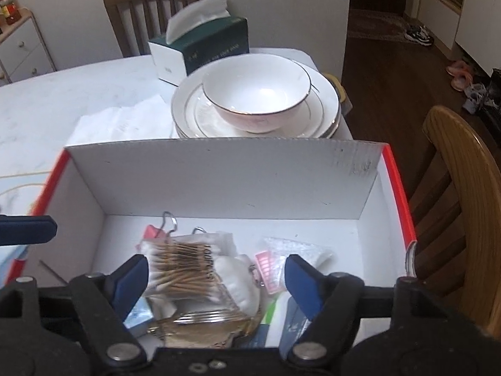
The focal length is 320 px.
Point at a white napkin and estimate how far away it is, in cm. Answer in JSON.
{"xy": [145, 120], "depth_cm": 43.6}
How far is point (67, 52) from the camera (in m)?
1.195
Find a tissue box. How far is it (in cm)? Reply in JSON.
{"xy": [221, 37], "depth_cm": 45.3}
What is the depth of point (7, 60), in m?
0.914
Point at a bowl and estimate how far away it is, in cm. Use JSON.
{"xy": [256, 93], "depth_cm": 35.3}
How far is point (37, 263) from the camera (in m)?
0.214
